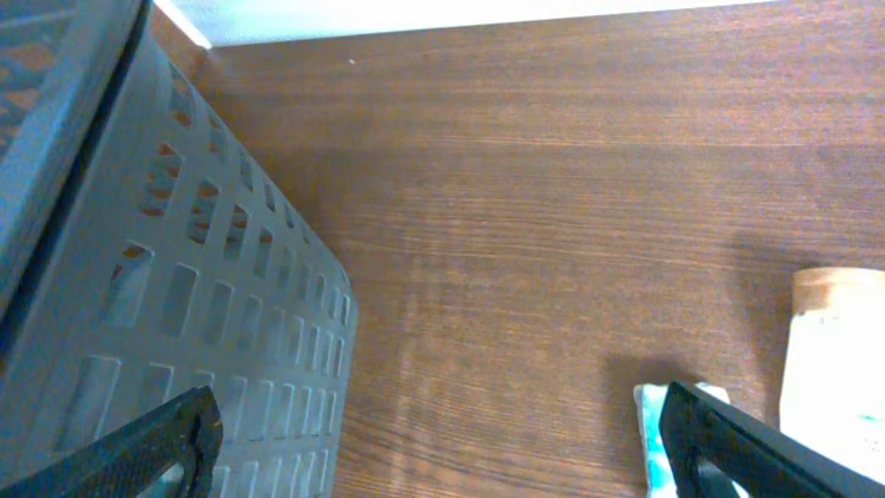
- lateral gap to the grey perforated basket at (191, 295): Left 0.093 meters.
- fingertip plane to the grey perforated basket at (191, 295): 0.070 meters.
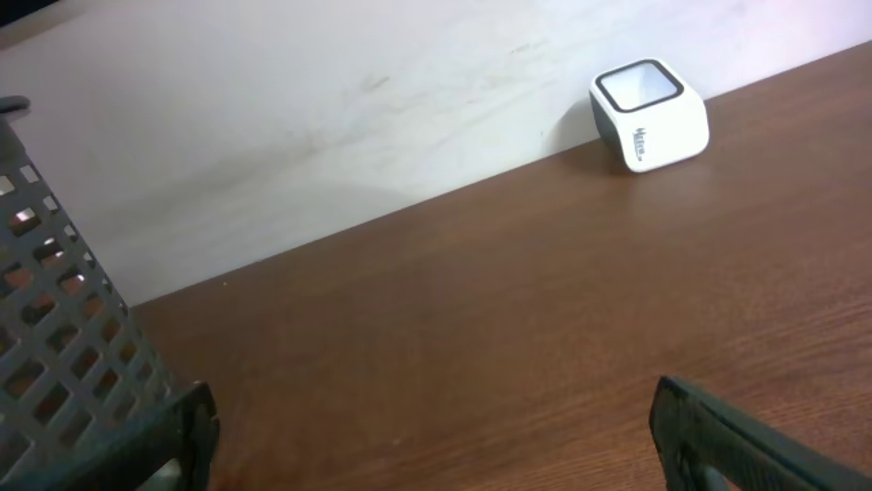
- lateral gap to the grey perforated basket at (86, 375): Left 0.235 meters.
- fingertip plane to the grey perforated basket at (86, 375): 0.154 meters.
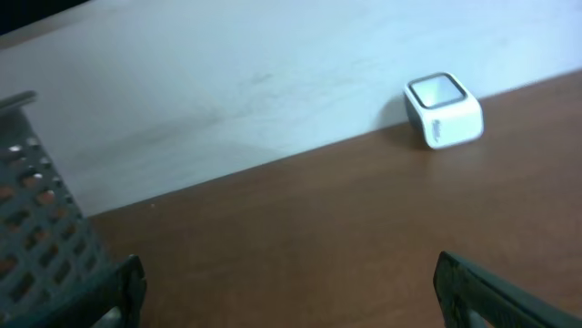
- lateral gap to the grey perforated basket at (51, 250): Left 0.234 meters.
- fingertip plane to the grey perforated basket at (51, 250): 0.147 meters.
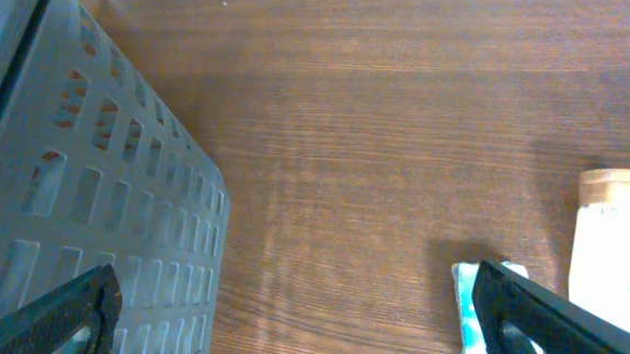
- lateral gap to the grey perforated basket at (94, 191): Left 0.094 meters.
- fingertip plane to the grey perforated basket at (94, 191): 0.070 meters.
